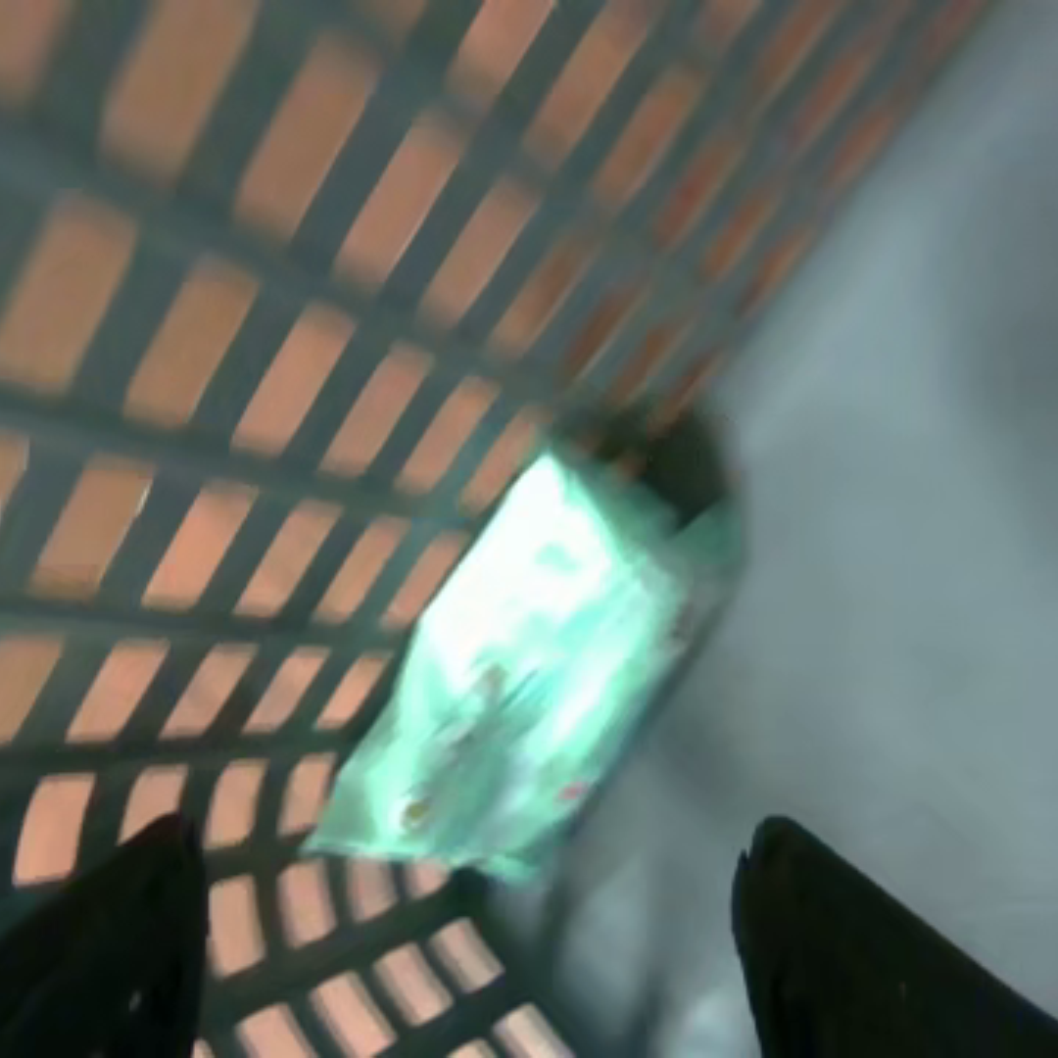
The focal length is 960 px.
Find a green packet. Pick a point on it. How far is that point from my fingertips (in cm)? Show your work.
Where the fingertips would meet: pixel (455, 868), depth ≈ 9.5 cm
Green packet: pixel (565, 612), depth ≈ 22.9 cm
Ahead = object depth - fingertip depth = 22.9 - 9.5 = 13.4 cm
Right of the fingertips ≈ 2.5 cm
Down from the fingertips ≈ -1.4 cm
Distance = sqrt(ahead^2 + right^2 + down^2) = sqrt(13.4^2 + 2.5^2 + (-1.4)^2) = 13.7 cm
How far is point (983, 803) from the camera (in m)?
0.223
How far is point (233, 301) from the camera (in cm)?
14.7
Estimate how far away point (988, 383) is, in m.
0.231
